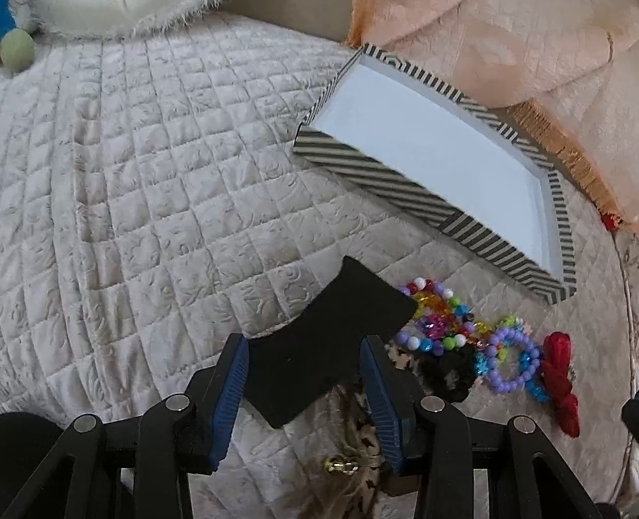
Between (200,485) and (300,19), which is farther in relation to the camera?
(300,19)

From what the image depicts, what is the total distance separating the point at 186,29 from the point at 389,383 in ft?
1.556

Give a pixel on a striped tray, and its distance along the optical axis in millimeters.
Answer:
[373, 172], 249 millimeters

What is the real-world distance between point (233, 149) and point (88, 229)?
135 millimetres

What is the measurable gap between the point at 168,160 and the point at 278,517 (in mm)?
272

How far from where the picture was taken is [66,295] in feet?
0.526

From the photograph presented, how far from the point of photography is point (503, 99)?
385 mm

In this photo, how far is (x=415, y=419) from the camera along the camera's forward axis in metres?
0.072

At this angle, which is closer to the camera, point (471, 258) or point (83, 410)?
point (83, 410)

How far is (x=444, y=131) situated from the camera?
35.3 centimetres

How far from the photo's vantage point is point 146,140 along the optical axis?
0.765ft

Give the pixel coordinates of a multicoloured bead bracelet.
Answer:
[436, 311]

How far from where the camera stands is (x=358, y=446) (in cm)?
16.0

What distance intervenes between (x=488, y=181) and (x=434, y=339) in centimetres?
22.7

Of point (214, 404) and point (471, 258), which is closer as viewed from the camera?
point (214, 404)

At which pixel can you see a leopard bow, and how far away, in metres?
(358, 500), 0.140 metres

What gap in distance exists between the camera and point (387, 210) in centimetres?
26.8

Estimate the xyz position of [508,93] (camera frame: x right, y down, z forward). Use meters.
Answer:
(0.285, -0.249, 0.373)

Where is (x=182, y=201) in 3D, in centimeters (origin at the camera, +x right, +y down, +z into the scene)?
(-10.0, -4.3, 21.8)

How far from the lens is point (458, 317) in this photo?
0.229 m

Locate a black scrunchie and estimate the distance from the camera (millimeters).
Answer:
(449, 368), 198 millimeters
